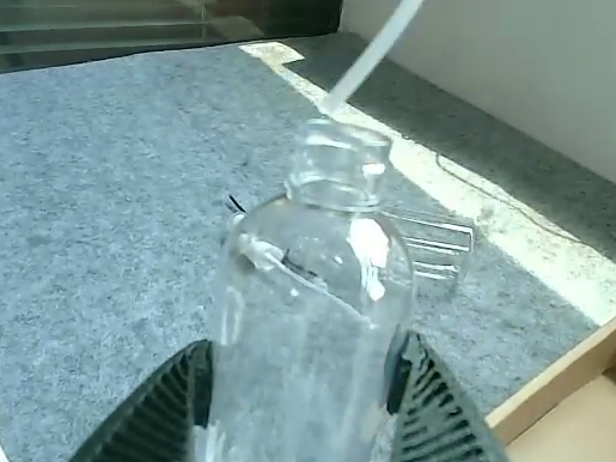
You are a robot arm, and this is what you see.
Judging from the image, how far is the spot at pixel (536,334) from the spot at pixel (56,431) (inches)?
10.5 in.
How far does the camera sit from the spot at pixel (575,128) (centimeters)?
49.6 cm.
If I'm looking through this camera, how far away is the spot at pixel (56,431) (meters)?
0.251 m.
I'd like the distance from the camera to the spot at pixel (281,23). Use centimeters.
71.9 cm.
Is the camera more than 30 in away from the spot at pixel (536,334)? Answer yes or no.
No.
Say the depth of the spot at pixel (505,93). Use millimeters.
550 mm.
